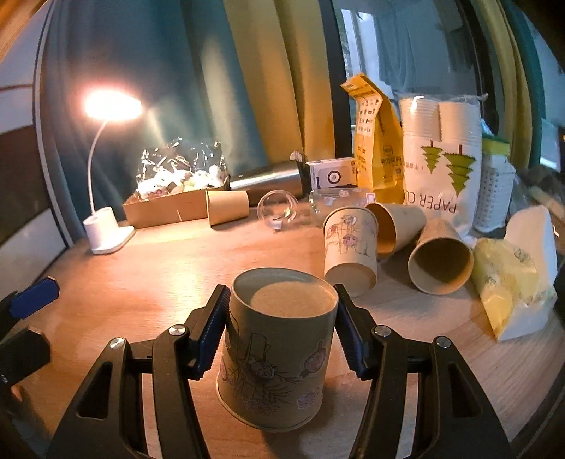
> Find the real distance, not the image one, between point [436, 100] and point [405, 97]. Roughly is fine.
0.06 m
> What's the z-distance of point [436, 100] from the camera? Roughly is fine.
0.22 m
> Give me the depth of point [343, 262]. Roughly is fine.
0.19 m
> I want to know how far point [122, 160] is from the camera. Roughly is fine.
0.43 m
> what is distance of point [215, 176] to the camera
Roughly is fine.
0.47 m
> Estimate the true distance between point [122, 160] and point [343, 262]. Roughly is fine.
0.57 m
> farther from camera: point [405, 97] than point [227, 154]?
nope
